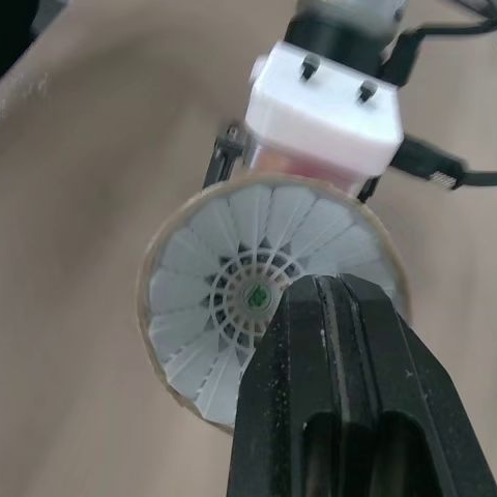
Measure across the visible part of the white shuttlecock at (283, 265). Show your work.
Physical size ≈ 6.5 cm
Edges: (150, 352), (369, 210)
Apparent size = √((369 - 150)² + (352 - 210)²) = 261 px
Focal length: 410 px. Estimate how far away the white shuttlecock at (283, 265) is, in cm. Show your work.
Distance = focal length × physical size / apparent size = 410 × 6.5 / 261 = 10.2 cm
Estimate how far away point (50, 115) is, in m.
0.240
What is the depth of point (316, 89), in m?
0.112
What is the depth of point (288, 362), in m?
0.062
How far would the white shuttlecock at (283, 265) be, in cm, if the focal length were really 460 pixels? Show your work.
Distance = focal length × physical size / apparent size = 460 × 6.5 / 261 = 11.5 cm
